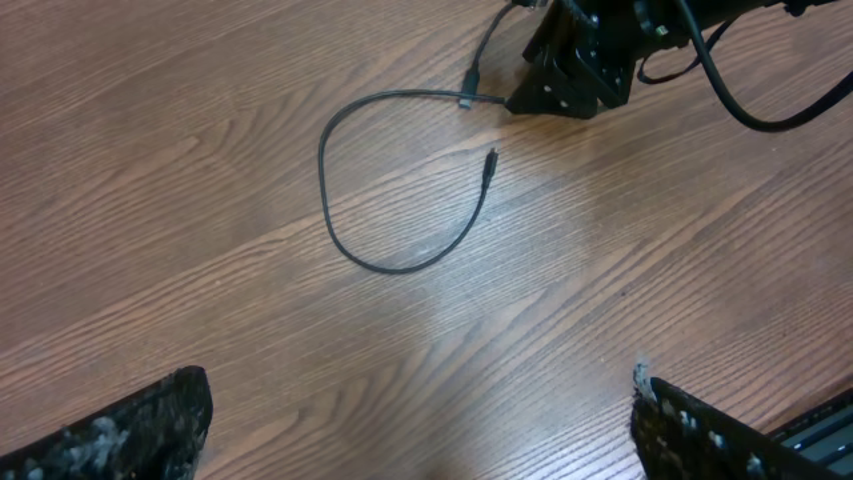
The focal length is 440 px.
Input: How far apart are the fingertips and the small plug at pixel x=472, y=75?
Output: about 399mm
